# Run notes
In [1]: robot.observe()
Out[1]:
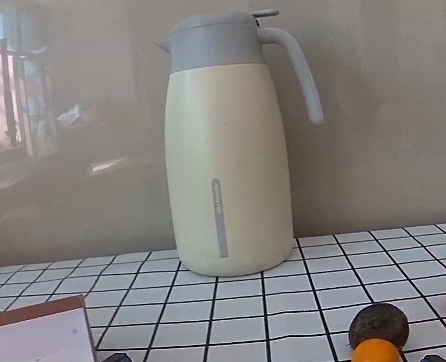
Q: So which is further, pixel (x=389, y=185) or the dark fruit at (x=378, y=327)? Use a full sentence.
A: As for pixel (x=389, y=185) and the dark fruit at (x=378, y=327), the farther away is pixel (x=389, y=185).
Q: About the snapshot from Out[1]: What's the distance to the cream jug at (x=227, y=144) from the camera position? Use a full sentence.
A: Measured from the camera, the cream jug at (x=227, y=144) is 42.6 cm away.
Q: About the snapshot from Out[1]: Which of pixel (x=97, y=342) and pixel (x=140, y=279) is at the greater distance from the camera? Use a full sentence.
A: Of pixel (x=97, y=342) and pixel (x=140, y=279), the one sitting further away is pixel (x=140, y=279).
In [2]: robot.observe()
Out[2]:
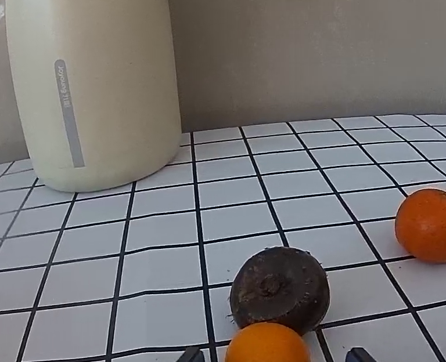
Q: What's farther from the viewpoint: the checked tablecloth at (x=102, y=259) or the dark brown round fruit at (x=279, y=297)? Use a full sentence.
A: Of the two, the checked tablecloth at (x=102, y=259) and the dark brown round fruit at (x=279, y=297), the farther is the checked tablecloth.
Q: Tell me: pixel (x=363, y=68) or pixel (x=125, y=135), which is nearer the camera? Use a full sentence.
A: In the depth comparison of pixel (x=363, y=68) and pixel (x=125, y=135), the closer one is pixel (x=125, y=135).
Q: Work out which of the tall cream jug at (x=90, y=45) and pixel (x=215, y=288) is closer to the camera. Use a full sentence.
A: Of the tall cream jug at (x=90, y=45) and pixel (x=215, y=288), the camera is closer to pixel (x=215, y=288).
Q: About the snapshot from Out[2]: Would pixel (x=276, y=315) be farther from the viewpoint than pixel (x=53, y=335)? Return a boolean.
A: False
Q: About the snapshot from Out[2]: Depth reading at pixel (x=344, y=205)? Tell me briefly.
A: The distance between the lens and pixel (x=344, y=205) is 27.8 cm.
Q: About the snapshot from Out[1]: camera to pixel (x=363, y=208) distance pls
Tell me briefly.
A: From the lens, pixel (x=363, y=208) is about 56.1 cm away.
